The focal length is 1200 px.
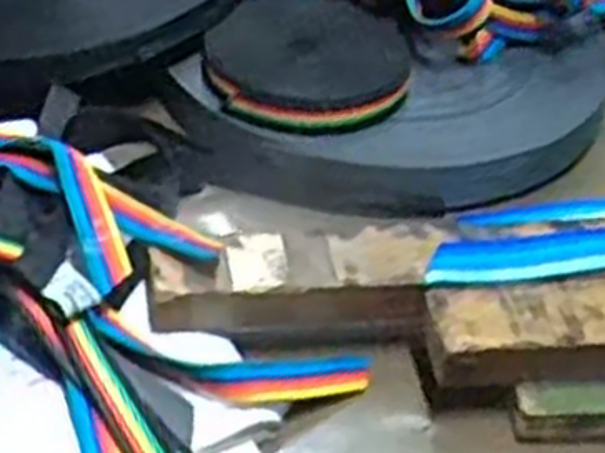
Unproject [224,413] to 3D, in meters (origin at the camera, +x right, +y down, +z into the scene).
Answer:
(-0.032, 0.077, 0.495)

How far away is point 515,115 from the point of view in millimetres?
652

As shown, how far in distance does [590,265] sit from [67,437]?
9.33 inches

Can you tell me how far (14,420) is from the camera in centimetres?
47.7

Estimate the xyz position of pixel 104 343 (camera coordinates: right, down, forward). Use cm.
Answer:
(-8.2, 4.9, 49.9)

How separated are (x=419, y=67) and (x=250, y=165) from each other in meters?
0.110

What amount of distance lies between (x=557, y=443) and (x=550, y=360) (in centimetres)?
3.4

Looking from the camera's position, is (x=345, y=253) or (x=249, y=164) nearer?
(x=345, y=253)

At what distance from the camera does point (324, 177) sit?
2.053ft

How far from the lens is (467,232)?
54.9 cm

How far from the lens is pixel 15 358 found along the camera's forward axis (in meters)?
0.499

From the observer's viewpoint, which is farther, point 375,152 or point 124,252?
point 375,152

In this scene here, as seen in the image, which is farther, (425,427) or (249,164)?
(249,164)

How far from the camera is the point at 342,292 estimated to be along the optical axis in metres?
0.519

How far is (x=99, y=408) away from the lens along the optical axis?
1.580ft

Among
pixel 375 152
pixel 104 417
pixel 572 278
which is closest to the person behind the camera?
pixel 104 417

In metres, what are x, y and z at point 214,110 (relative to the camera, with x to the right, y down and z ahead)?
(-0.047, -0.062, 0.640)

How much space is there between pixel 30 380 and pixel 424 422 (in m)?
0.166

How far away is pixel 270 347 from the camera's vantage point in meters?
0.525

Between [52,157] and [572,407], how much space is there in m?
0.253

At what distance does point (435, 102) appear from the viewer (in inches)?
25.68

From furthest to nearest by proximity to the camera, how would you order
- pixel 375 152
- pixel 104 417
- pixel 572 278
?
pixel 375 152, pixel 572 278, pixel 104 417

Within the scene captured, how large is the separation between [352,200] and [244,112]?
0.241 feet
